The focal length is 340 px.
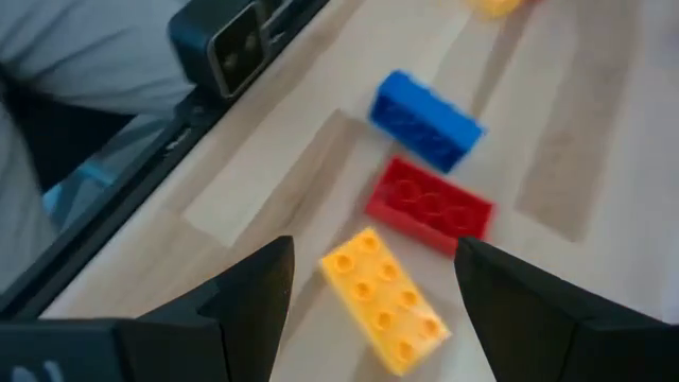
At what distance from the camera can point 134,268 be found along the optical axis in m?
0.171

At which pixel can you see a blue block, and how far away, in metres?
[427, 104], 0.193 metres

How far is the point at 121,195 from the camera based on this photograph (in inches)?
7.12

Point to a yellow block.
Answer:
(384, 299)

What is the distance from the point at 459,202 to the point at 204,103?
0.158m

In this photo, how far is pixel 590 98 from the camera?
0.252m

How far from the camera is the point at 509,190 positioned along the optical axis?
21.4 cm

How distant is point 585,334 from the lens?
0.185 ft

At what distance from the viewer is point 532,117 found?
23.8 centimetres

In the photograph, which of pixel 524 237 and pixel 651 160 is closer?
pixel 524 237

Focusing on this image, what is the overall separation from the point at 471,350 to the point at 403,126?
12.7 cm

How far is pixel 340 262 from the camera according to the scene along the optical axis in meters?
0.169

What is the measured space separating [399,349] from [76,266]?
16.0 cm

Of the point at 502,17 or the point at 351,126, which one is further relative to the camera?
the point at 502,17

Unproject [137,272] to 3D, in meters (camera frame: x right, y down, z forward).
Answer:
(-0.104, 0.041, 0.170)

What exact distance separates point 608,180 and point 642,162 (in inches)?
1.34

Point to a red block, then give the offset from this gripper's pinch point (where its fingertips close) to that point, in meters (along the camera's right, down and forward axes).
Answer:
(431,205), offset (0.035, -0.011, 0.073)

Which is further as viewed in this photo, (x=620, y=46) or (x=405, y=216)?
(x=620, y=46)

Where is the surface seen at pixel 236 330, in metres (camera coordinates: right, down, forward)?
(-0.020, 0.025, 0.062)

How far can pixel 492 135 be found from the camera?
0.228m
